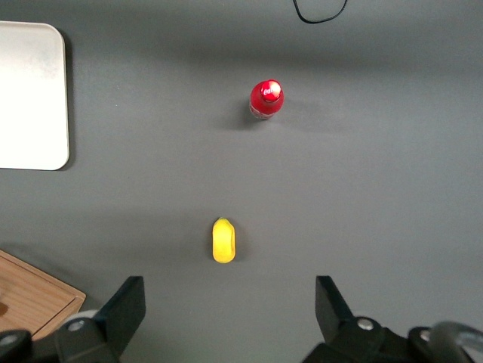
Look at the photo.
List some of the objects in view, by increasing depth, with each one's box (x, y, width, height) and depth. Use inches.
red bottle: [250, 79, 34, 40], 15.3 in
brown wooden box: [0, 250, 86, 89], 21.4 in
yellow plastic object: [213, 218, 22, 45], 21.6 in
white tray: [0, 21, 69, 149], 22.0 in

